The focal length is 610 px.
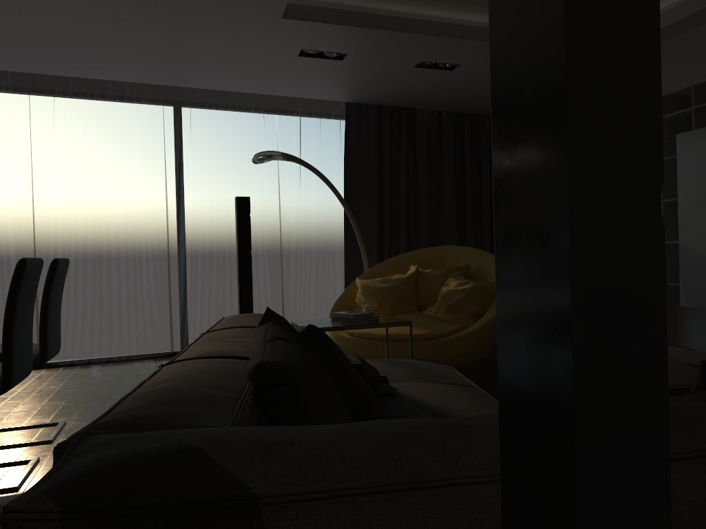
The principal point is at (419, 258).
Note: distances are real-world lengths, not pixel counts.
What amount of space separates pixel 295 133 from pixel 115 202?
1.88 meters

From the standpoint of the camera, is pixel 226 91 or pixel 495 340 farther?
pixel 226 91

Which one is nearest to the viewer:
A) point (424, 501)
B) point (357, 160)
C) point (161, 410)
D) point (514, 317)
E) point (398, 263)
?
point (514, 317)

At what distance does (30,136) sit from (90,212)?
81 centimetres

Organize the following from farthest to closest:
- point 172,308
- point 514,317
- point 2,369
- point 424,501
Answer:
1. point 172,308
2. point 2,369
3. point 424,501
4. point 514,317

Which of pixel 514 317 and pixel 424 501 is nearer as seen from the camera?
pixel 514 317

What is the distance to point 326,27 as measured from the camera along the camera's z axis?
415cm

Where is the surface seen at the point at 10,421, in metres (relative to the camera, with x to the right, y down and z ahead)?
(-2.43, 0.97, 3.60)

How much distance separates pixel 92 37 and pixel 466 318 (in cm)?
329

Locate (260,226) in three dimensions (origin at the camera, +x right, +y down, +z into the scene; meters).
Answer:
(-1.63, -0.32, 6.22)

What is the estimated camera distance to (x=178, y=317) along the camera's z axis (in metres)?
5.91

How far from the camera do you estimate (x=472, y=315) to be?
4502 millimetres

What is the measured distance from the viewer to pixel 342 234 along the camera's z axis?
261 inches

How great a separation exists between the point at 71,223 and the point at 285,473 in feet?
18.5

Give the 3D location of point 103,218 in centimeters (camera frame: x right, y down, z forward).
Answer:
(-293, -38, 562)

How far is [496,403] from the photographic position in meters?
2.17

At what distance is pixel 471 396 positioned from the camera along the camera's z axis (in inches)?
86.1

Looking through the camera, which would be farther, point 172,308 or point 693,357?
point 172,308

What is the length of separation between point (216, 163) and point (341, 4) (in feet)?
8.33

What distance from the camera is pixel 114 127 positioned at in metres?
5.62

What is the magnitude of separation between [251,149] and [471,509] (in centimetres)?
597

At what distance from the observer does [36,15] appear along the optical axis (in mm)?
3819

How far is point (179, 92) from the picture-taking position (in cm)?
592
